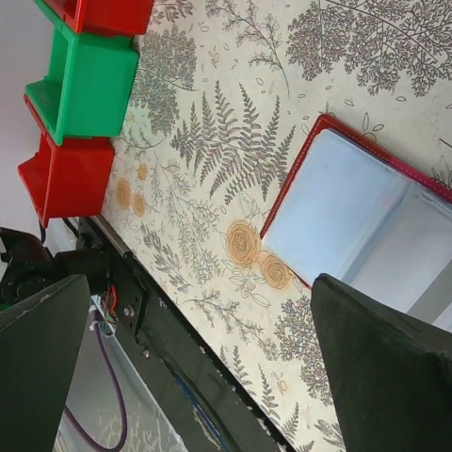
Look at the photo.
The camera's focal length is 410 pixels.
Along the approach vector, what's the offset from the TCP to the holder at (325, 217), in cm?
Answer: ~9.2 centimeters.
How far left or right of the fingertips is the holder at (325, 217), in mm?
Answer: Right by 81 millimeters.
